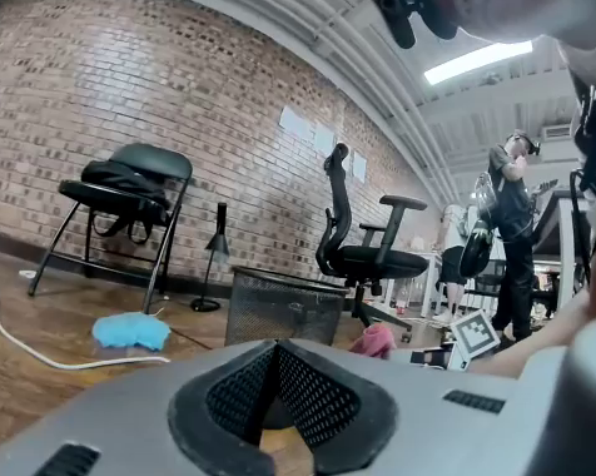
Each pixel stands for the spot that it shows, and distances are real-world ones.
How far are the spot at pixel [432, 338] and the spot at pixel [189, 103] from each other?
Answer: ~225.2 cm
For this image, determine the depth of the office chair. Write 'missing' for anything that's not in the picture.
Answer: Close to 90.6 cm.
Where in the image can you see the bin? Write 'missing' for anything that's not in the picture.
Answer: [282, 305]
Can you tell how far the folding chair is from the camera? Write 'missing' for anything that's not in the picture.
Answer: 80.0 cm.
